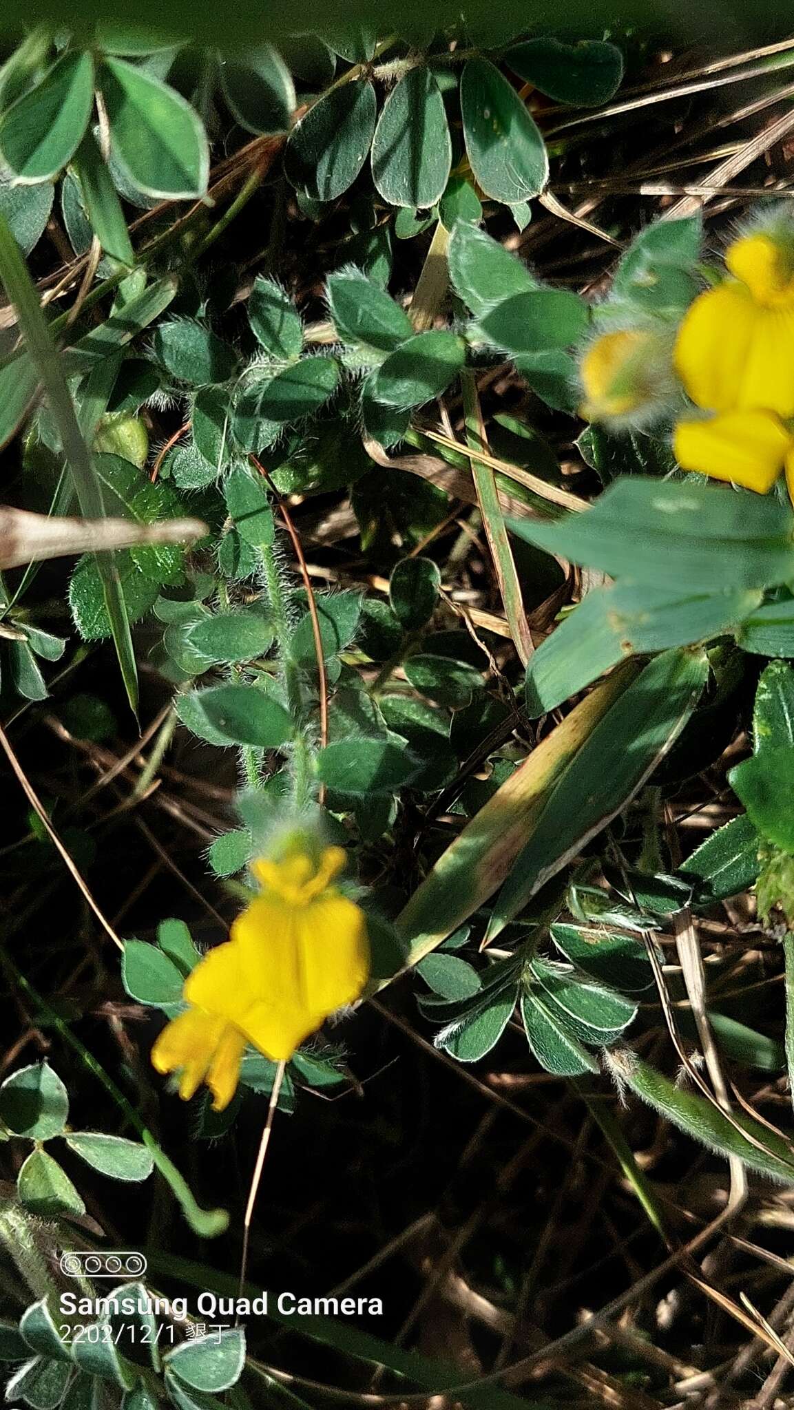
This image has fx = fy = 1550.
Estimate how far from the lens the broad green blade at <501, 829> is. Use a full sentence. In camera coordinates, the broad green blade at <501, 829> has a depth of 9.2cm.
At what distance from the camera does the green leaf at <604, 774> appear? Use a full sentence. The picture puts the green leaf at <604, 774> at a depth of 8.8cm.
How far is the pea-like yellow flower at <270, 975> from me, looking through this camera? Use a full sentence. From the lens, the pea-like yellow flower at <270, 975> is about 7.7cm away.
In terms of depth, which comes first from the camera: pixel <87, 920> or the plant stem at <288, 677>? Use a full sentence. Comparing pixel <87, 920> with the plant stem at <288, 677>, the nearer to the camera is the plant stem at <288, 677>.
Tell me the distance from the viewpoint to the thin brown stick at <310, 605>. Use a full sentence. The depth of the thin brown stick at <310, 605> is 9.1cm.
